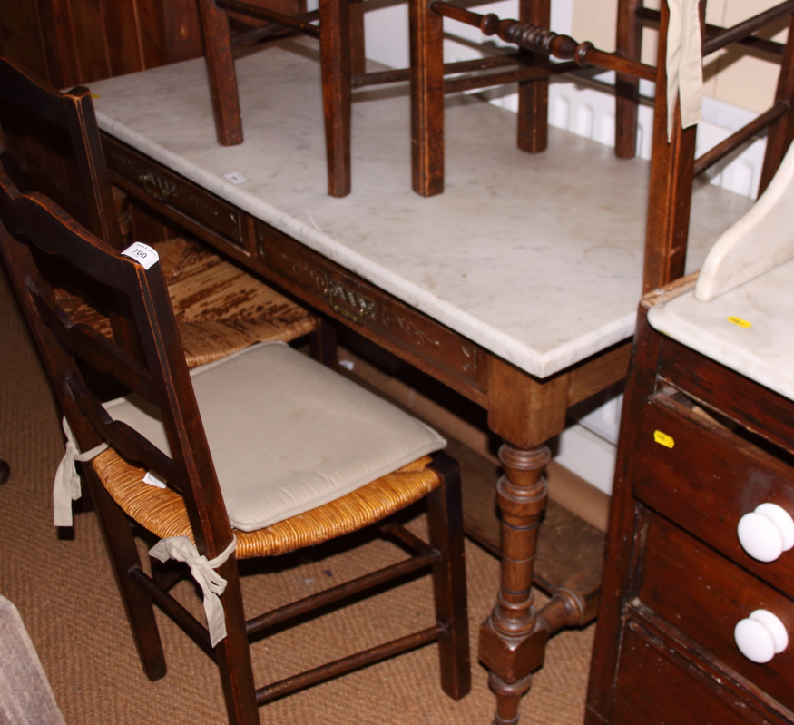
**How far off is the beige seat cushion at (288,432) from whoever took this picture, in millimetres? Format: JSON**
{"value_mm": 1946}

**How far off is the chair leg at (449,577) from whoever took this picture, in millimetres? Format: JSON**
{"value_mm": 2036}

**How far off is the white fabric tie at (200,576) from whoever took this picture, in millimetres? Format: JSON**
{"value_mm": 1781}

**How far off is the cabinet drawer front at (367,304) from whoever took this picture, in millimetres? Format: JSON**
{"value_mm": 1958}

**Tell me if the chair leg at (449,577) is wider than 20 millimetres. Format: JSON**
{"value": true}

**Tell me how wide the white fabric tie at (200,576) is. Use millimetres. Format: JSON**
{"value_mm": 65}

